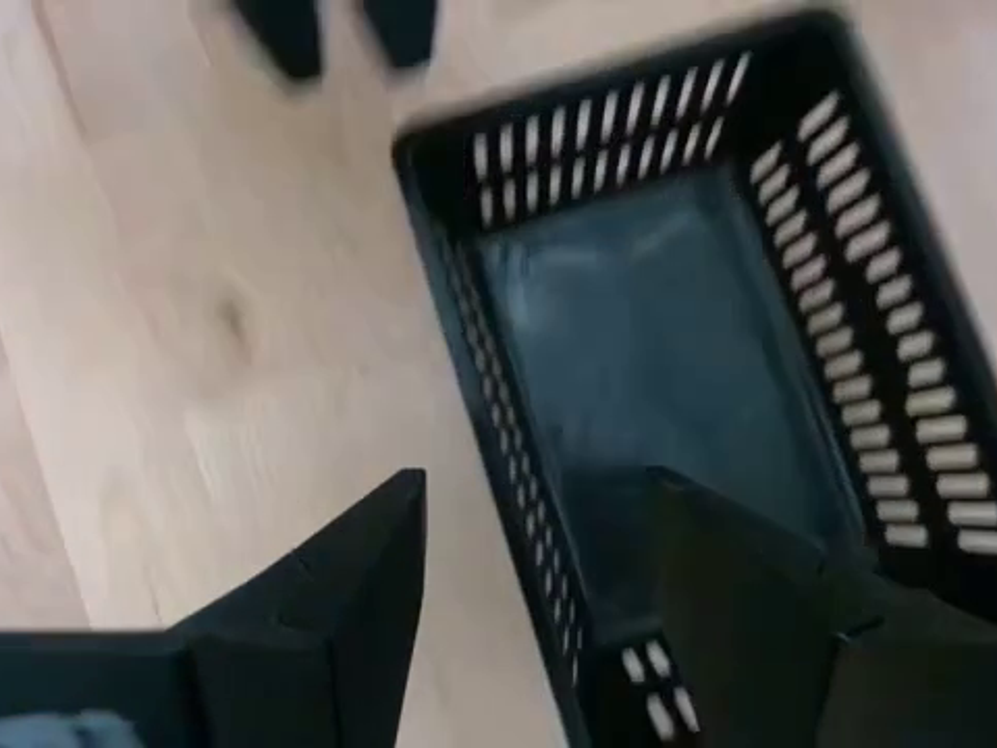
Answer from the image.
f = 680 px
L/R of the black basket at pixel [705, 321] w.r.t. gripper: right
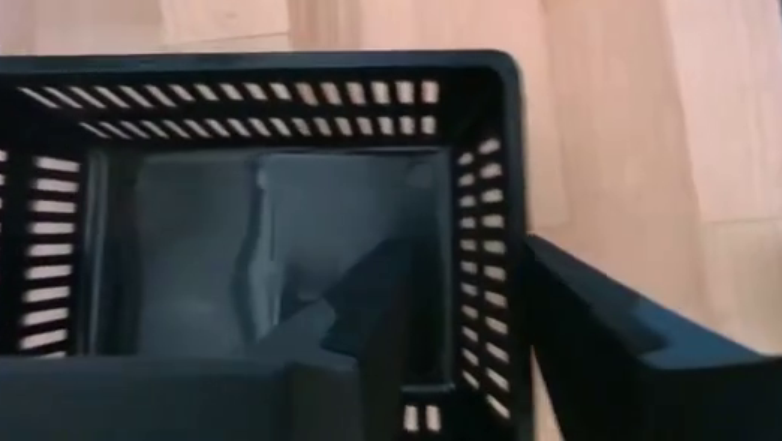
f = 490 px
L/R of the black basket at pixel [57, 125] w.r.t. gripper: left
